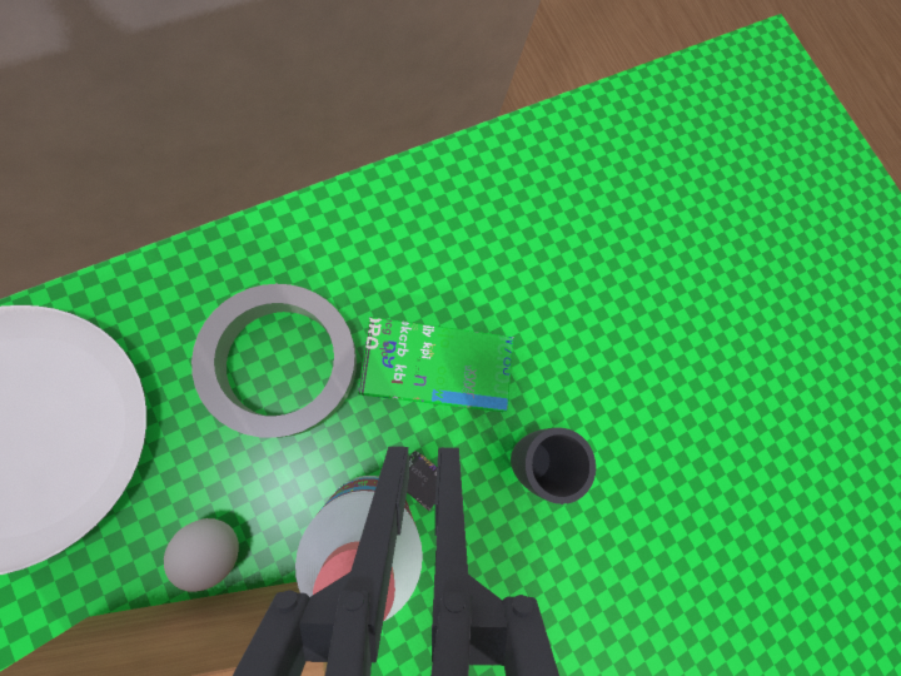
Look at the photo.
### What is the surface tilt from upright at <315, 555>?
28 deg

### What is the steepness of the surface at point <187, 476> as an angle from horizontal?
0 deg

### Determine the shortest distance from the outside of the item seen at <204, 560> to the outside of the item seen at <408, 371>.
0.113 meters

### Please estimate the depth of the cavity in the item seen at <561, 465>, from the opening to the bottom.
0.054 meters

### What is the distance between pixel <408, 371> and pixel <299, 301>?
0.089 meters

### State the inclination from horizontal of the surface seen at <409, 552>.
62 deg

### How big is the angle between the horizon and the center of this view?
76 deg

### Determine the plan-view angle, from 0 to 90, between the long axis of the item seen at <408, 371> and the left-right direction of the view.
6 deg

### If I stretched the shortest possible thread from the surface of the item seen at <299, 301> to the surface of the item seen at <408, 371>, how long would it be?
0.005 meters

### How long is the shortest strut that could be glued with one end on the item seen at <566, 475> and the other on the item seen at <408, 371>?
0.021 meters

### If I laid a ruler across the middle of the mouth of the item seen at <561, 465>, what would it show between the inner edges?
0.037 meters

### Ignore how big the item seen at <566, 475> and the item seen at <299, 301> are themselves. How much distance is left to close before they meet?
0.121 meters

